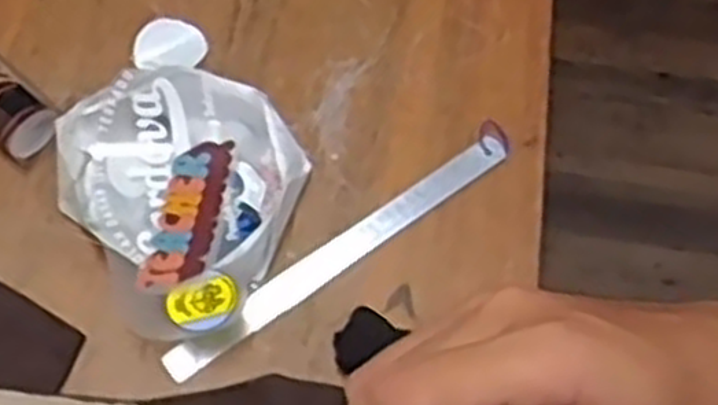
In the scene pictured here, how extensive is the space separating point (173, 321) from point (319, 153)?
0.20 metres

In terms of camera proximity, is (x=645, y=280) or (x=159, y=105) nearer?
(x=159, y=105)

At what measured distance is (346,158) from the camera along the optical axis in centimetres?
87.1

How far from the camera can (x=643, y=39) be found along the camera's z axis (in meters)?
1.81

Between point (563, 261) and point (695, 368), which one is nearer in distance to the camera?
point (695, 368)

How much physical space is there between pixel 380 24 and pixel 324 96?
0.09m

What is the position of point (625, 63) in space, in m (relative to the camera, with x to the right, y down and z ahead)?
(0.470, -0.245, 1.801)

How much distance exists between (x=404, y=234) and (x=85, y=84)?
12.00 inches

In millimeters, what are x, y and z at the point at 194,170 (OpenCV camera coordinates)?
(-135, -26, 835)

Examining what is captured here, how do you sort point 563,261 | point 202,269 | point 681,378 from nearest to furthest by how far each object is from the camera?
point 681,378
point 202,269
point 563,261

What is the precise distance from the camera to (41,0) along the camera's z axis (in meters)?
0.91

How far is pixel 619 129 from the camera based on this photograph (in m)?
1.76

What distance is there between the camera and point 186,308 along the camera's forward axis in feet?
2.51

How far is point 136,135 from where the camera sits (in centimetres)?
84.8

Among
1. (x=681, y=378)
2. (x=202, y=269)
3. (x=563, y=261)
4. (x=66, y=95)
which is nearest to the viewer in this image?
(x=681, y=378)

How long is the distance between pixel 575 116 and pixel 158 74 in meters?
1.07

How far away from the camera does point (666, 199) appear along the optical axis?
1734mm

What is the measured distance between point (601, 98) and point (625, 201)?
0.623 feet

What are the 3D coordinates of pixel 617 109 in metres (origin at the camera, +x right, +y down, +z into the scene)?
(0.449, -0.162, 1.774)

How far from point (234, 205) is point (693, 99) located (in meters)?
1.21

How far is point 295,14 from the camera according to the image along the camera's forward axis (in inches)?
36.07

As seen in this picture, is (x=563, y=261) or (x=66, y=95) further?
(x=563, y=261)

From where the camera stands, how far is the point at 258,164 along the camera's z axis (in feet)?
2.79
